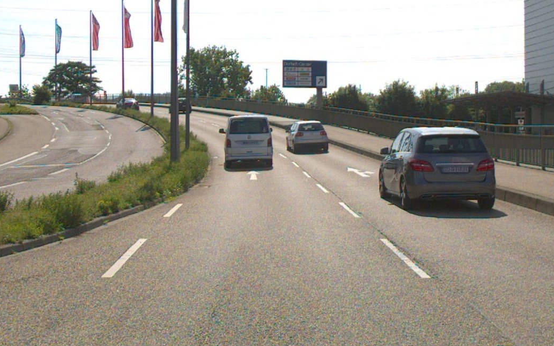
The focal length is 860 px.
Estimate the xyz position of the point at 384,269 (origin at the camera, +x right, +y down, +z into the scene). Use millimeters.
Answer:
(1152, 976, 9219)

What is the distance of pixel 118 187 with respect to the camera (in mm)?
17359

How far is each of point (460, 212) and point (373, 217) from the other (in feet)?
5.43

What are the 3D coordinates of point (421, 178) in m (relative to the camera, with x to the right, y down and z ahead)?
(2.63, 0.10, 15.65)

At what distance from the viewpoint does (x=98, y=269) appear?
9.00m

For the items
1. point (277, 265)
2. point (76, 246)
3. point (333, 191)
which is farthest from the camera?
point (333, 191)

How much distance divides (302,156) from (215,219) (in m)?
21.1

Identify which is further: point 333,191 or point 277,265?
point 333,191

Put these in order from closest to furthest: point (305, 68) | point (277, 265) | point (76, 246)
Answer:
point (277, 265) → point (76, 246) → point (305, 68)

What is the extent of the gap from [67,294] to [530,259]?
5.20 meters

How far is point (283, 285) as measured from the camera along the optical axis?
8286 mm

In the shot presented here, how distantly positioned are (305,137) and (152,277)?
3280 cm

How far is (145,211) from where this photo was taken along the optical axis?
14579 millimetres

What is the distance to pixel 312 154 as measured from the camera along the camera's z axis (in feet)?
118

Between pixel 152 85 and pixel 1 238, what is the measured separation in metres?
64.9

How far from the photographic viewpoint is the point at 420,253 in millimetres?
10307

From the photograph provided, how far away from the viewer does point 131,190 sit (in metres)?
16.6

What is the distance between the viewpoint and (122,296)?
773cm

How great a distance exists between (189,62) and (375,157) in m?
13.9

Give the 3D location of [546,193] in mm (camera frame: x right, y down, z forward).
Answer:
(4990, 356, 15874)

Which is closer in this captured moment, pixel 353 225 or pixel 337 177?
pixel 353 225

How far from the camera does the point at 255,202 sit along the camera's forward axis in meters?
16.5

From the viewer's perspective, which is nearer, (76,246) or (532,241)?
(76,246)
